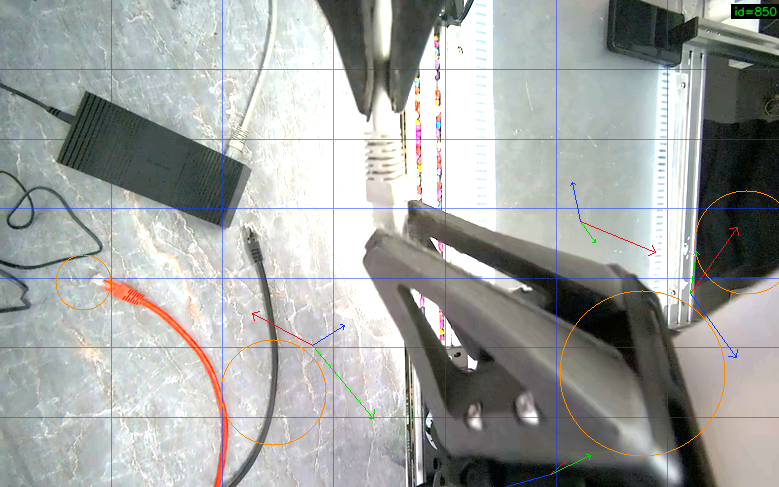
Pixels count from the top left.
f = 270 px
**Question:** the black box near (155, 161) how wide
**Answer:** 6 cm

